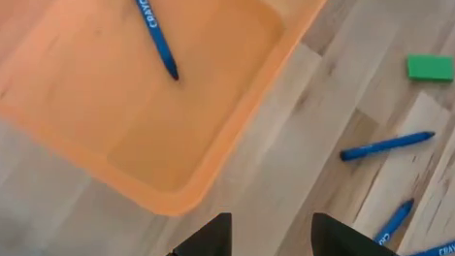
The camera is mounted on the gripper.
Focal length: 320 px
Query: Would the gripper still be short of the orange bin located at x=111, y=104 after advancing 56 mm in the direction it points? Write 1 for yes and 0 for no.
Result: 1
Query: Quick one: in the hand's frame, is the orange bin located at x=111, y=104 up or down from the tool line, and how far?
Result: 28 mm up
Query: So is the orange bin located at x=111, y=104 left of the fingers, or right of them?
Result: left
